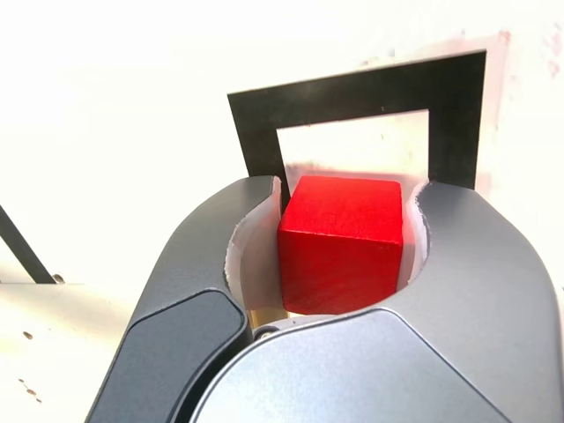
(1) If I'm looking through this camera, how far away is the spot at pixel <279, 32>?
Solution: The distance from the camera to the spot at pixel <279, 32> is 0.128 m.
(2) how far away is the spot at pixel <132, 404> from the camera in this shot
Solution: The distance from the camera to the spot at pixel <132, 404> is 0.056 m.
(3) How do the spot at pixel <397, 29> and the spot at pixel <151, 323> compare, which is closer to the camera?
Solution: In the comparison between the spot at pixel <397, 29> and the spot at pixel <151, 323>, the closer to the camera is the spot at pixel <151, 323>.
(4) How far off is the spot at pixel <61, 263> from whoever took this picture?
Solution: Relative to the camera, the spot at pixel <61, 263> sits at a depth of 0.235 m.
